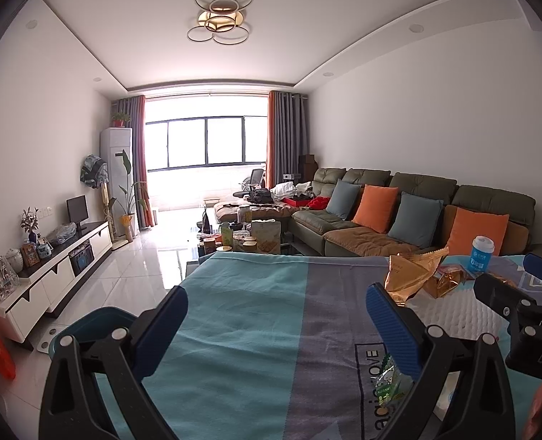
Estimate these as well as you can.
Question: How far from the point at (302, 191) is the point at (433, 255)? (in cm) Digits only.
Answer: 296.2

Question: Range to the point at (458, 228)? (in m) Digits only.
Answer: 1.042

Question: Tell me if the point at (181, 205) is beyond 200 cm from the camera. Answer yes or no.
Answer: Yes

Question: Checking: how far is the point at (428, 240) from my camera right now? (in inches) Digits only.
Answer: 50.3

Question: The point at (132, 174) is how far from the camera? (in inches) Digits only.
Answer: 114.5

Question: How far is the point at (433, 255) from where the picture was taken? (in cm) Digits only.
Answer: 21.4

